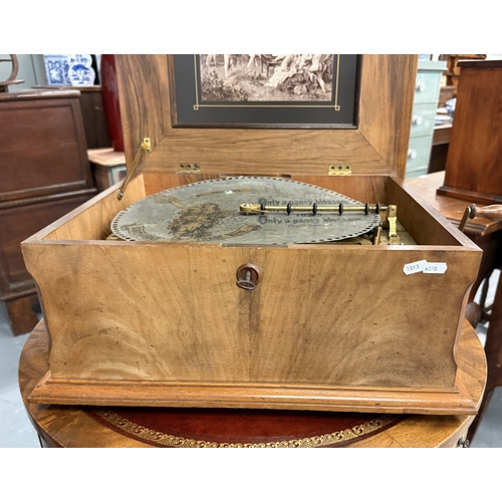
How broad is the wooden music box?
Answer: The wooden music box has a width of 20.6 in.
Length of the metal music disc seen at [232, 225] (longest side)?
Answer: Lengthwise, the metal music disc seen at [232, 225] comes in at around 14.5 in.
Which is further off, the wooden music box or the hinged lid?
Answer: From the camera's viewpoint, the farther of the wooden music box and the hinged lid is the hinged lid.
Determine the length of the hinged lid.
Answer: The actual length of the hinged lid is close to 18.6 in.
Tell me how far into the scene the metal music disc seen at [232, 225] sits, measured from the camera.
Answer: Looking through the camera, the metal music disc seen at [232, 225] is about 37.2 in away.
